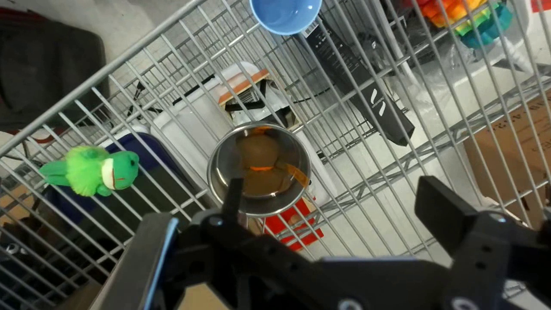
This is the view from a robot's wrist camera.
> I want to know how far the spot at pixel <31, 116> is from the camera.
843mm.
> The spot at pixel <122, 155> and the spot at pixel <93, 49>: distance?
757mm.
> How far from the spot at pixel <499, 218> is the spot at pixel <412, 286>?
55mm.
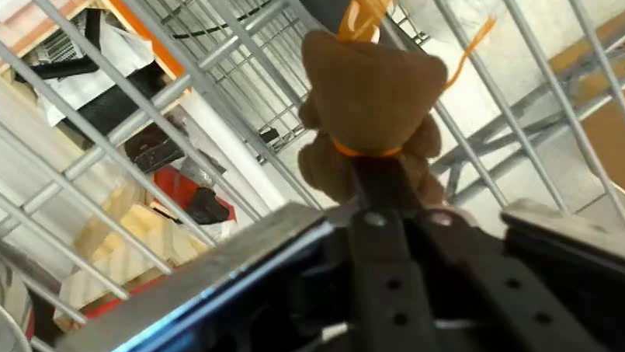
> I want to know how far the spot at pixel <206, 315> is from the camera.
96mm.
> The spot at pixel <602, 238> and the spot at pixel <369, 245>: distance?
50mm.
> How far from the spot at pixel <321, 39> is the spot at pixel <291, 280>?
74mm.
